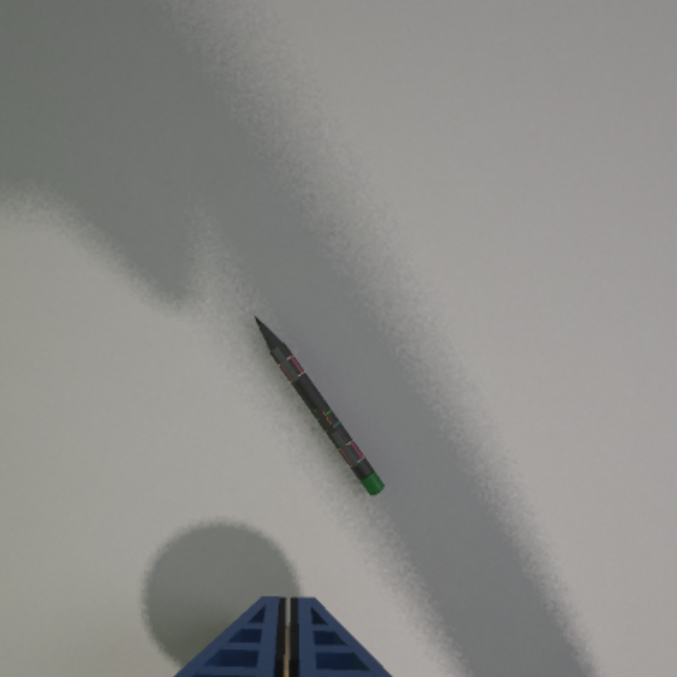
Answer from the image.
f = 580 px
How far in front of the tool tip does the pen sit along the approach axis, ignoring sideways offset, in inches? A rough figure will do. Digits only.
6
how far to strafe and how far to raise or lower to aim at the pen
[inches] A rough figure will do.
right by 1, then up by 2
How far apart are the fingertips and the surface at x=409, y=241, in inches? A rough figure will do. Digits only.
9
